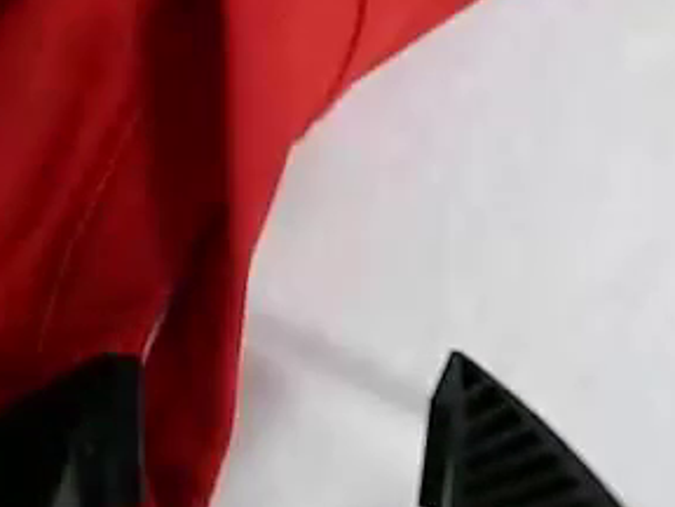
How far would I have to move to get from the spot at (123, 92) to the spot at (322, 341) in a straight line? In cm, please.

approx 4.9 cm

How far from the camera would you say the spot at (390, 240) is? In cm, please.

Looks like 16.2 cm.

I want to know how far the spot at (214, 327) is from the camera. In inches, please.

6.3 in from the camera.

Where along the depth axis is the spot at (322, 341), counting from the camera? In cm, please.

It's 16.4 cm away.

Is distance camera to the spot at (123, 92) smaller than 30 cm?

yes

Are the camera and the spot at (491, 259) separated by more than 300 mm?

no

